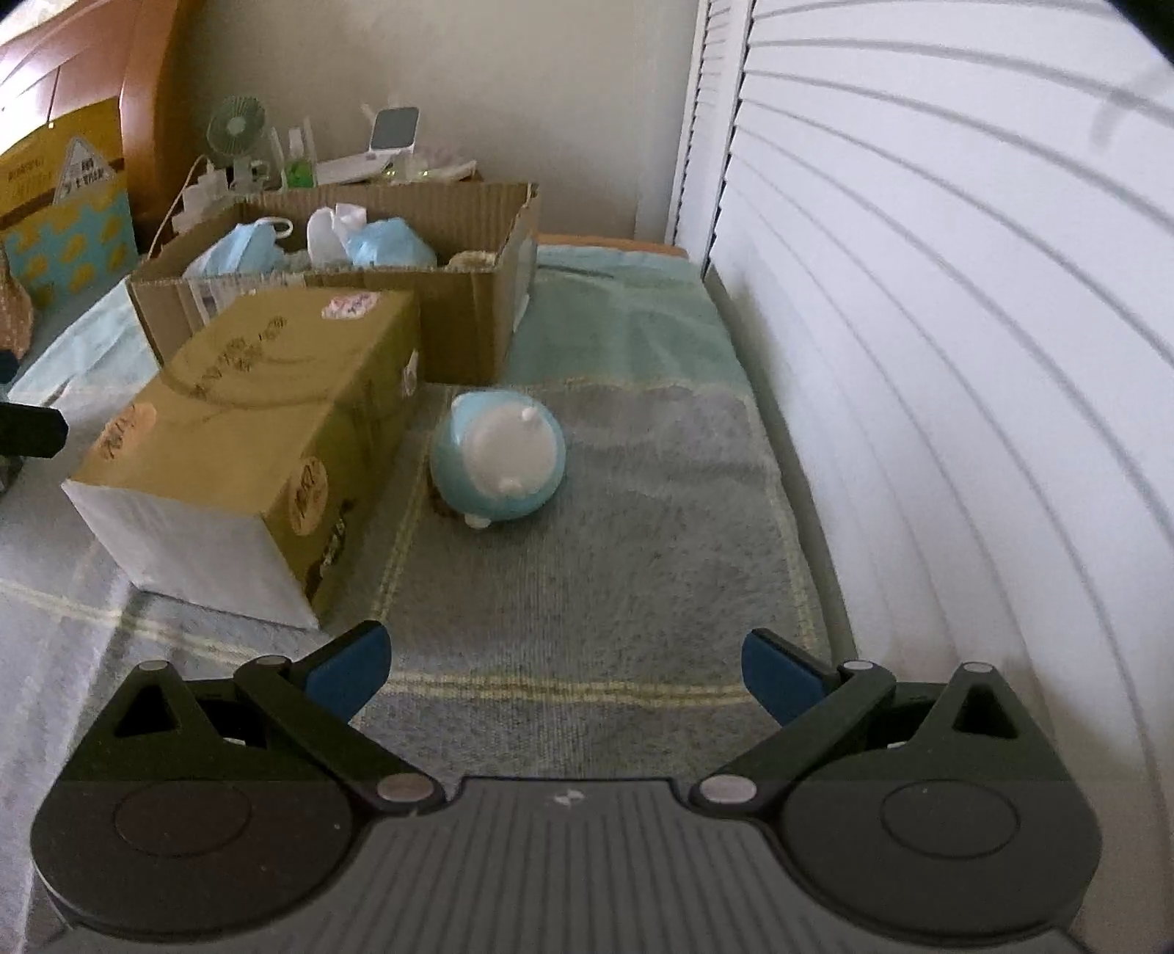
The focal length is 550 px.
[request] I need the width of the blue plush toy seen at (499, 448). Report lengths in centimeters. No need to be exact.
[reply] 5
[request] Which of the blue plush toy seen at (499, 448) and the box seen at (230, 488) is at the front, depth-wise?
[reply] box
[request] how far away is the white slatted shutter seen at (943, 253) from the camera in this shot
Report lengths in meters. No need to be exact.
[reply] 0.13
